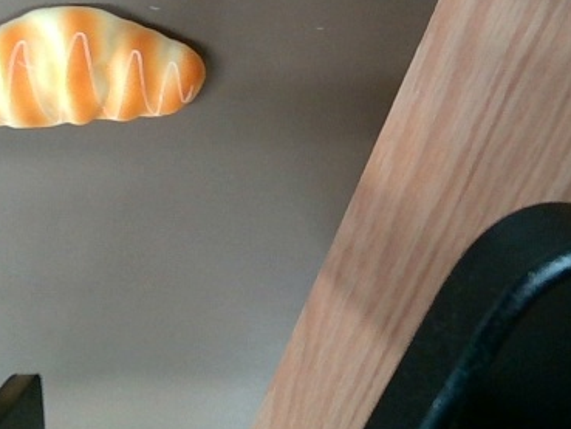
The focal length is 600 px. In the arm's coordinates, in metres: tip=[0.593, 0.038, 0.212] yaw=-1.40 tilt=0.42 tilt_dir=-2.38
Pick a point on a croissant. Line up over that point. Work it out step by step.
Croissant: pixel (68, 70)
Spot straight below the gripper: (149, 96)
Error right in the picture ≈ -0.038 m
Error up in the picture ≈ 0.022 m
Picture right, in the arm's axes = (cos(yaw), sin(yaw)) = (cos(-1.40), sin(-1.40)) = (0.170, -0.985)
Picture up, in the arm's axes = (-sin(yaw), cos(yaw)) = (0.985, 0.170)
Move = error right × picture right + error up × picture up = -0.038 × (0.170, -0.985) + 0.022 × (0.985, 0.170) = (0.015, 0.041) m
Target = tip + move = (0.593, 0.038) + (0.015, 0.041) = (0.608, 0.079) m
Distance to move = √(0.015² + 0.041²) = 0.044 m
Lined up before moving (within 0.02 m)? 0.044 ≥ 0.02, so no
